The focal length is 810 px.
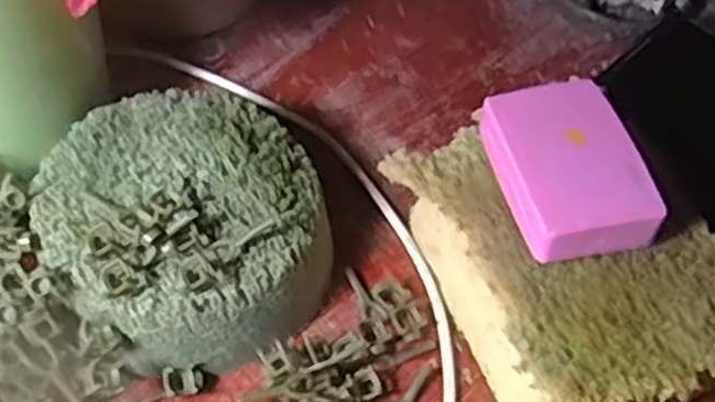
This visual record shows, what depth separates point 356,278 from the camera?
316 mm

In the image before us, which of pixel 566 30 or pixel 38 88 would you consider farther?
pixel 566 30

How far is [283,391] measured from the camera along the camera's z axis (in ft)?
0.900

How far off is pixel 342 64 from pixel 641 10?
157 millimetres

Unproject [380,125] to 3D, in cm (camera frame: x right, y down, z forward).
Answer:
(1.0, -3.4, 37.3)

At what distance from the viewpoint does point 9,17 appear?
0.266m

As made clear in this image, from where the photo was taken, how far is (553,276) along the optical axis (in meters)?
0.275

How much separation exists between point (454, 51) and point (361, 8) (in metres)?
0.053

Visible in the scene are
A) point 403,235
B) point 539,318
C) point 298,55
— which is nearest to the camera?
point 539,318

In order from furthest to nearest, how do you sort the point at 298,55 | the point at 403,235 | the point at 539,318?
the point at 298,55
the point at 403,235
the point at 539,318

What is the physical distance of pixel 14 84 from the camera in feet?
0.927

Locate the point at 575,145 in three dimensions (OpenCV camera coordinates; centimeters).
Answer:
(7.5, -1.9, 28.6)

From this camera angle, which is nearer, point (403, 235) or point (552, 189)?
point (552, 189)

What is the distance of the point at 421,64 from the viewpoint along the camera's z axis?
39.7 cm

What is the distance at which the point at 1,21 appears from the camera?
26.5 cm

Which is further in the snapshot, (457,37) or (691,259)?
(457,37)

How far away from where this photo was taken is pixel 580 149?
0.286m

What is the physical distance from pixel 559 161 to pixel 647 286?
5.2 cm

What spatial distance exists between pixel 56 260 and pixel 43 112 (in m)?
0.059

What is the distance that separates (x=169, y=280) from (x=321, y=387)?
0.065 meters

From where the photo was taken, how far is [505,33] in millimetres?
414

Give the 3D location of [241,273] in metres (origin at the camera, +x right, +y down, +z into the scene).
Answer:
(-0.039, 0.025, 0.274)

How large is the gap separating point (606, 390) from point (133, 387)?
0.164 metres
